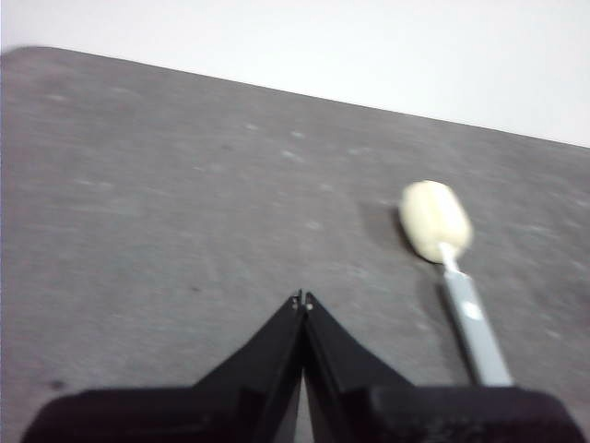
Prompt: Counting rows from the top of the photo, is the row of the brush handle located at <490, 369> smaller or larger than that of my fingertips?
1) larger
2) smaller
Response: 1

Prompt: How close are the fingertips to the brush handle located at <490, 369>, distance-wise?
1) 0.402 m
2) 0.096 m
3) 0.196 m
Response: 3

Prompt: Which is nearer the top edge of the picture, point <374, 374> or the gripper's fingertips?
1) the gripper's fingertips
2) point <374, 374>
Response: 1

